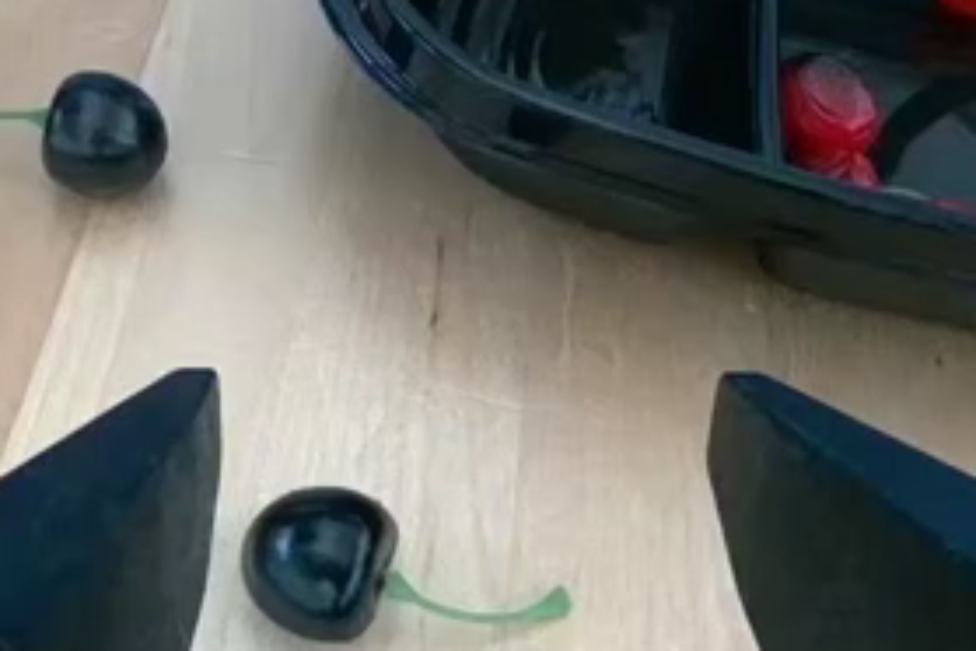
How wide is the dark cherry at pixel <316, 558> where the fingers would close on it, in mm? Format: JSON
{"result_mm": 24}

Range to the glossy black oval plastic tray at pixel <645, 197>, in mm? Format: JSON
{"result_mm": 201}

